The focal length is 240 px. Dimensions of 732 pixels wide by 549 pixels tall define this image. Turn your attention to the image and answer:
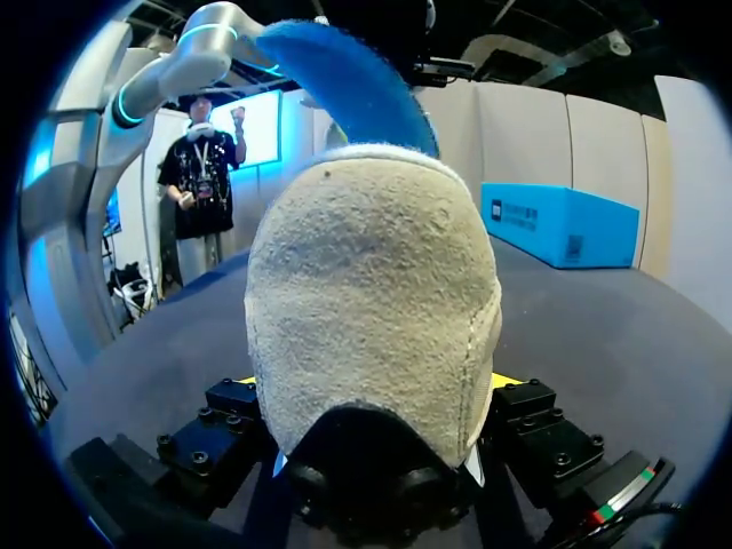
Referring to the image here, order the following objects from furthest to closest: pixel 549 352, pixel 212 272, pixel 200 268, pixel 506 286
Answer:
pixel 200 268 > pixel 212 272 > pixel 506 286 > pixel 549 352

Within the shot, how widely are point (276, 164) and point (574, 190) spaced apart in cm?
199.6

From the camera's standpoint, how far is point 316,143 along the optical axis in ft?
5.53

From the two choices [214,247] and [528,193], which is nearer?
[528,193]

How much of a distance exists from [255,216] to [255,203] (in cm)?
12.4

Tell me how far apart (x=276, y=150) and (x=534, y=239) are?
1898mm

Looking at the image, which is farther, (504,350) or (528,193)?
(528,193)

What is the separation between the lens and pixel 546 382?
0.13m

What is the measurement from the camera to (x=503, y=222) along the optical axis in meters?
0.52

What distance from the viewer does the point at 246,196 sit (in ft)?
5.59

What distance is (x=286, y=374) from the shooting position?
0.05 m

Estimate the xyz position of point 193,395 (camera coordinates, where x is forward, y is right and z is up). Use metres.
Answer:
(0.118, -0.134, -0.081)

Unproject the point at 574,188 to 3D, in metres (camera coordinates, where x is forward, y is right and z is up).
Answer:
(1.397, 1.589, 0.768)

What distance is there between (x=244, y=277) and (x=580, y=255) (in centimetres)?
58.0

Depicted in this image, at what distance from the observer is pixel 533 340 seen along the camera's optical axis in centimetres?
17.3

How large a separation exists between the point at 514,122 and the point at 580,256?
1.76 m

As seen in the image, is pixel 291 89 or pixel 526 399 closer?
pixel 526 399

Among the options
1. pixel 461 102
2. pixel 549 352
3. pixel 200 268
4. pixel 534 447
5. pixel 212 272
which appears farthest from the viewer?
pixel 461 102

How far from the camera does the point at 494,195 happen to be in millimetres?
547

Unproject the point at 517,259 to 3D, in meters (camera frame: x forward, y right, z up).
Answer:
(0.389, 0.248, 0.041)

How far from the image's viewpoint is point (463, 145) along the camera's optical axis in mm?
1560

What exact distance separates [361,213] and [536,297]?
0.27 m

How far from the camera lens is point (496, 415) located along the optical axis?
68 mm
